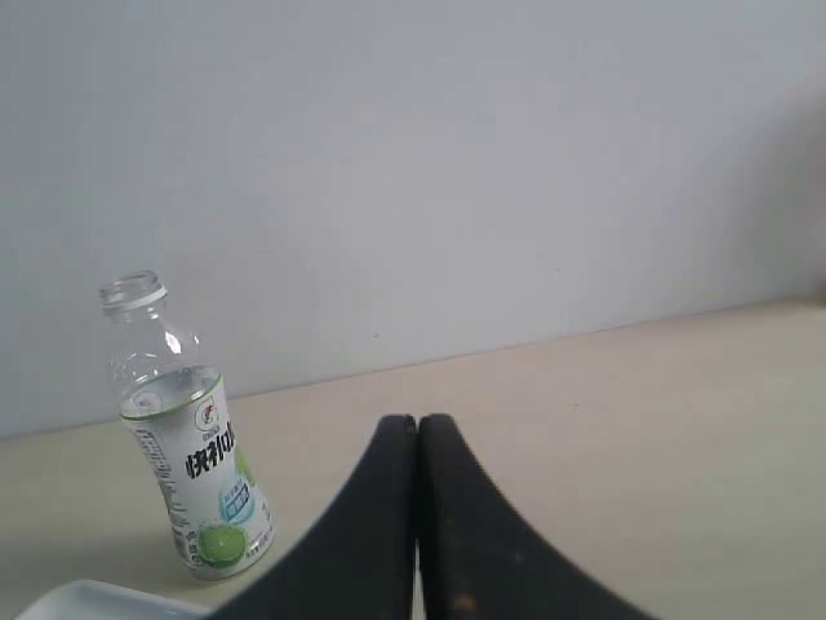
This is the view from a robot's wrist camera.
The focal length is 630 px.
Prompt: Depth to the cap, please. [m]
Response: 0.427 metres

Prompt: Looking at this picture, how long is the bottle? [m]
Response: 0.227 metres

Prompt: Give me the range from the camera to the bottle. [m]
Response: 0.428 metres

